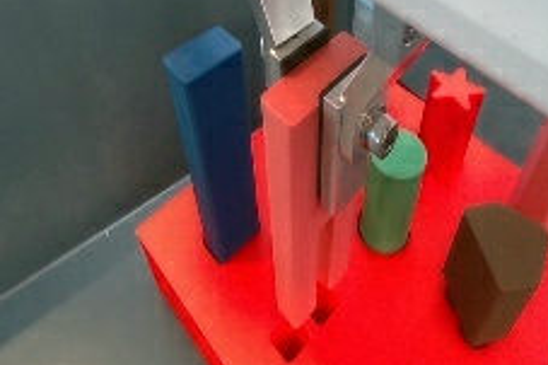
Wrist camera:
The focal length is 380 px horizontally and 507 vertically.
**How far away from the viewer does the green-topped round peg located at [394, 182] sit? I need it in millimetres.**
~207 millimetres

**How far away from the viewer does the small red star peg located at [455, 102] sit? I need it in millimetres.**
~238 millimetres

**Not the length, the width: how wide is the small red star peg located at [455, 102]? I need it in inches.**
~1.3 inches

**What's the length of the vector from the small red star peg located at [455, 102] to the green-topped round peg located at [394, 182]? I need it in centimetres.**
~7.0 centimetres

